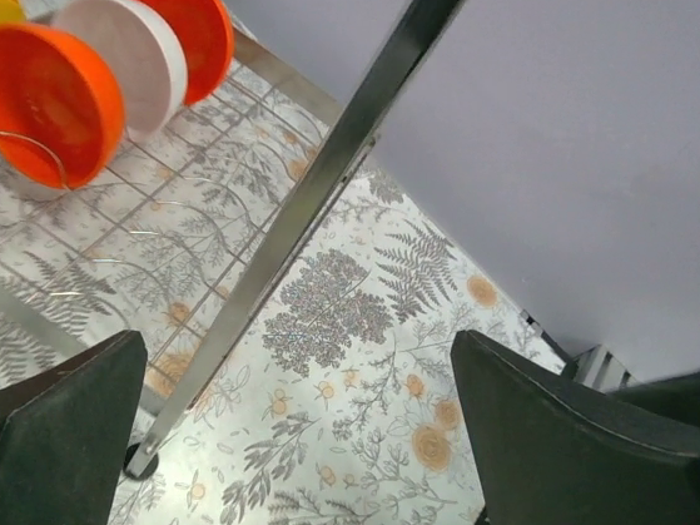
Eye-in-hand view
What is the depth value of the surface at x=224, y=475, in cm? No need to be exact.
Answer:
Depth: 36 centimetres.
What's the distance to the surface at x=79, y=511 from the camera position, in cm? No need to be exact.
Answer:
Its depth is about 10 centimetres.
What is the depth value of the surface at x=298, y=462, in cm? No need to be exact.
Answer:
That's 40 centimetres.
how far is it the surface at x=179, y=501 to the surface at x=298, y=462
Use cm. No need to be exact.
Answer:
Best guess: 9 centimetres.
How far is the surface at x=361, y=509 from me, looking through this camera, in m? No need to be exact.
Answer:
Looks like 0.40 metres.
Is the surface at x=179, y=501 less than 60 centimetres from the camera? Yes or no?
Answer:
Yes.
